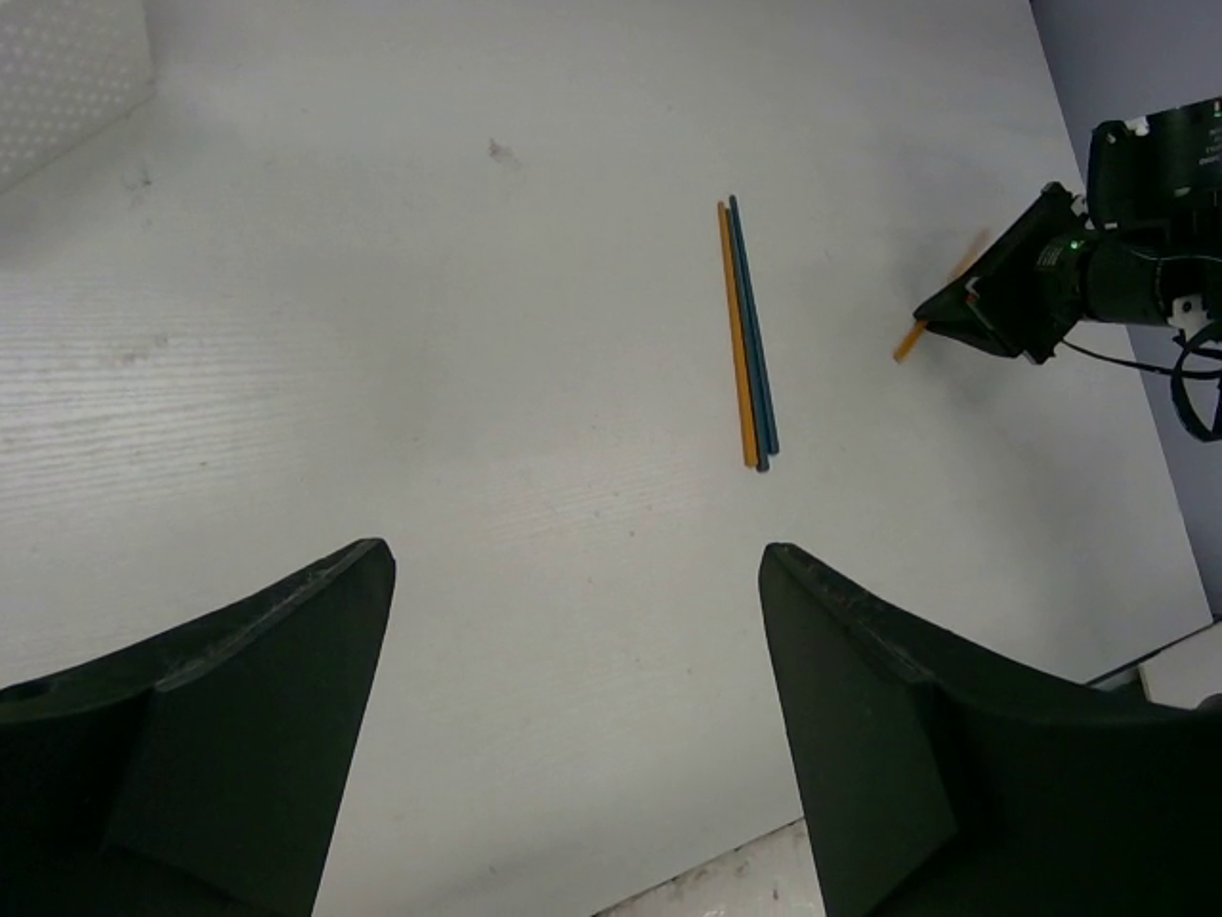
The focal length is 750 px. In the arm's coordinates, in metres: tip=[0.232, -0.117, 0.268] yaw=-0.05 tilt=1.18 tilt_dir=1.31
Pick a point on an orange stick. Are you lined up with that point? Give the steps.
Orange stick: at (722, 214)
Spot straight below the gripper: (366, 615)
Error right in the image ≈ 0.215 m
Error up in the image ≈ 0.278 m
Image right, in the arm's axes = (cos(yaw), sin(yaw)) = (cos(-0.05), sin(-0.05)) = (0.999, -0.050)
Image up, in the arm's axes = (-sin(yaw), cos(yaw)) = (0.050, 0.999)
Move = error right × image right + error up × image up = 0.215 × (0.999, -0.050) + 0.278 × (0.050, 0.999) = (0.229, 0.267) m
New position = tip + move = (0.232, -0.117) + (0.229, 0.267) = (0.461, 0.150) m
Distance to move = √(0.229² + 0.267²) = 0.352 m
Lined up (within 0.02 m)? 0.352 ≥ 0.02, so no
